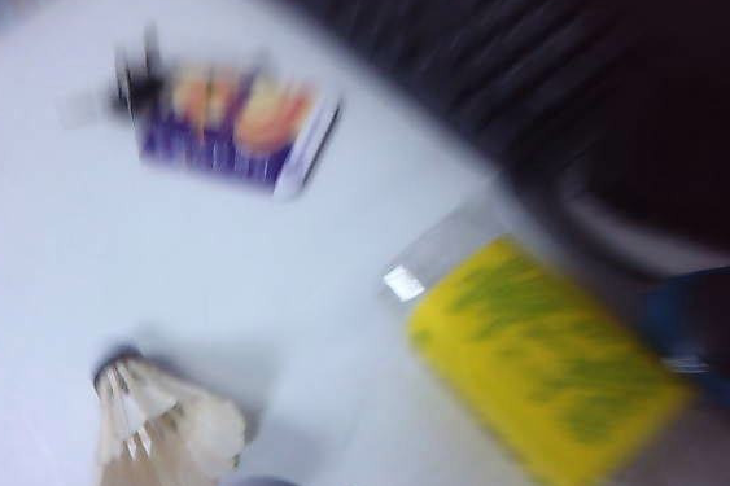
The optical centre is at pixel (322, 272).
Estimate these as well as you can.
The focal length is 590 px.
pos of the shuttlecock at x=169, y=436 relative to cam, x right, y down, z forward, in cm (-6.8, 7.3, 26.2)
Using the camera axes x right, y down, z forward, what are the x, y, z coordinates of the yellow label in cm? (7.6, 3.3, 19.6)
